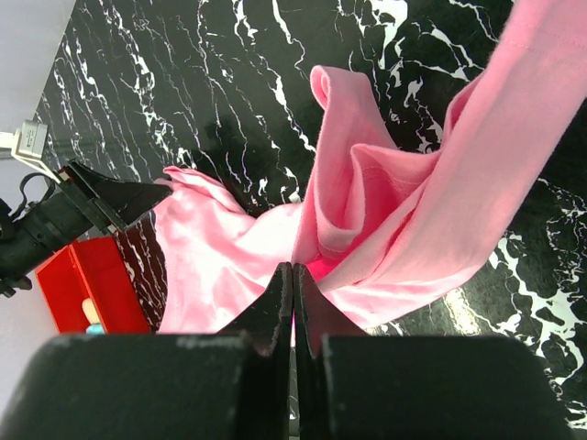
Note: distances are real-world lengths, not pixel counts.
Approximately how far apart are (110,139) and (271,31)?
1.256ft

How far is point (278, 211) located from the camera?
0.375 m

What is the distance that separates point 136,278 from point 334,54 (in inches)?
21.25

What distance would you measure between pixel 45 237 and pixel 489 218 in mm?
448

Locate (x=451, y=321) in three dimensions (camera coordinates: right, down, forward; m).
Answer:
(0.132, 0.083, 0.306)

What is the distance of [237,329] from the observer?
0.083 m

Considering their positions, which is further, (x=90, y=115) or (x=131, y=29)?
(x=90, y=115)

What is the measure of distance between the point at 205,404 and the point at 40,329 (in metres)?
0.963

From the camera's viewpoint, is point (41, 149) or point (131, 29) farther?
point (131, 29)

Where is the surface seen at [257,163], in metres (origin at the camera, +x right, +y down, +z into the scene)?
(-0.045, -0.067, 0.402)

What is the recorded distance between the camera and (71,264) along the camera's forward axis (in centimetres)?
82.6

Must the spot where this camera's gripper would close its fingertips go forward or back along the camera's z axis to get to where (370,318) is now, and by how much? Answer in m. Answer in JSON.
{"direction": "forward", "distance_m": 0.174}

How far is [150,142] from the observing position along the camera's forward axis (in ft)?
1.720

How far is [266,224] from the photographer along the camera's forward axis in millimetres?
387

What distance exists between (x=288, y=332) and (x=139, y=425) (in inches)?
2.04

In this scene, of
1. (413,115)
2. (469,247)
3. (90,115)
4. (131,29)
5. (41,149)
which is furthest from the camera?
(90,115)

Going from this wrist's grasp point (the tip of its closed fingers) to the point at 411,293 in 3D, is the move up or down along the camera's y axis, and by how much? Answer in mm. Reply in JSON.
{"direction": "down", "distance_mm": 35}

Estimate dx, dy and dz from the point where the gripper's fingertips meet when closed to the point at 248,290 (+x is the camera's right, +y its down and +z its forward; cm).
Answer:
(-5.7, 5.9, 27.8)

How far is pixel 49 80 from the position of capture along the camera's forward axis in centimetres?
69.4

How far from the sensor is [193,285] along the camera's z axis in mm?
501

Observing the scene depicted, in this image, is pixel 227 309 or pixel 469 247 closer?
pixel 469 247

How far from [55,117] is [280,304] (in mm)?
817

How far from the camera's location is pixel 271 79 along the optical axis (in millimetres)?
361

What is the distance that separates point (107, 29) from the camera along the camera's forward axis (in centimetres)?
52.3

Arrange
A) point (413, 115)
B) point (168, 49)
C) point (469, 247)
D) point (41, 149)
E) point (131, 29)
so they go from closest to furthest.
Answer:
1. point (469, 247)
2. point (413, 115)
3. point (41, 149)
4. point (168, 49)
5. point (131, 29)

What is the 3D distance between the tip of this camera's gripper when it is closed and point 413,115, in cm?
19.5

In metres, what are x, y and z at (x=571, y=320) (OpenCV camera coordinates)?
(0.194, 0.068, 0.250)
